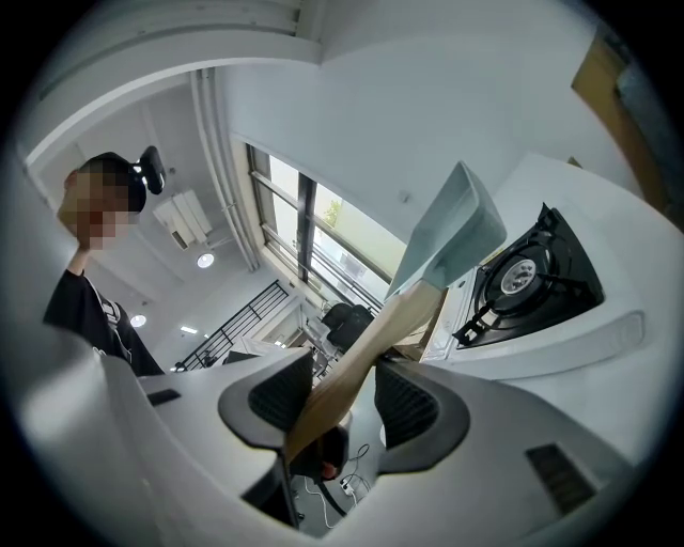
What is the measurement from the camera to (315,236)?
117.17 inches

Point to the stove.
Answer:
[539,272]

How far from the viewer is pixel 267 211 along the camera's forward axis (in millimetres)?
3701

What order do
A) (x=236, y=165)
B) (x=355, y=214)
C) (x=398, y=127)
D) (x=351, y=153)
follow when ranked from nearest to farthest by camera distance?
(x=398, y=127) → (x=351, y=153) → (x=355, y=214) → (x=236, y=165)

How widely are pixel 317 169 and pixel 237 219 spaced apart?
3.470 metres

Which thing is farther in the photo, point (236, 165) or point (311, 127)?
point (236, 165)

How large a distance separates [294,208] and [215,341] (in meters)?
5.191

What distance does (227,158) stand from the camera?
2524 mm

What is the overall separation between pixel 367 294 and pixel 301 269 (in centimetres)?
210.0

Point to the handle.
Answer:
(359, 370)

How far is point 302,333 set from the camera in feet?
21.267

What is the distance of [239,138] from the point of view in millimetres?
1975

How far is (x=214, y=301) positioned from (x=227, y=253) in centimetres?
184.6

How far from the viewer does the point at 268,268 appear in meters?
5.957

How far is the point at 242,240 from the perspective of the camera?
4593 mm

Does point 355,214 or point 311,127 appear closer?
point 311,127

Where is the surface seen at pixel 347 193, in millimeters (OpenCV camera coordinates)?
(46, -774, 1542)

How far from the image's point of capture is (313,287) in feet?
15.762

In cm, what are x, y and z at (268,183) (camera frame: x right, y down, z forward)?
(-147.0, -172.6, 280.6)

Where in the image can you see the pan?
[455,230]
